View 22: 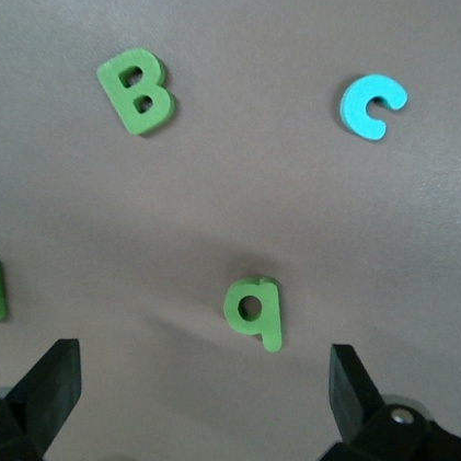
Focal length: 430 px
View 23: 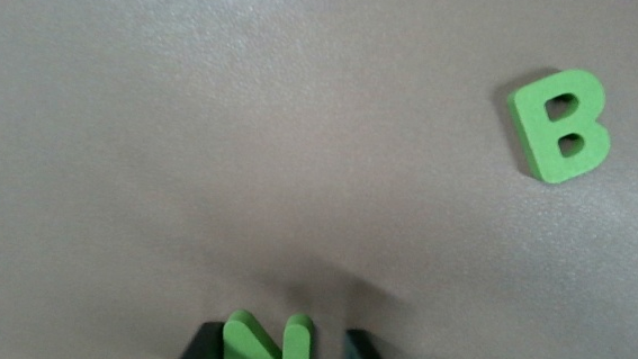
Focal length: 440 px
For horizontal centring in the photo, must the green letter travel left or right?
left
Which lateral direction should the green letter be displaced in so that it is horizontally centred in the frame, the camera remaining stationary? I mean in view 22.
right
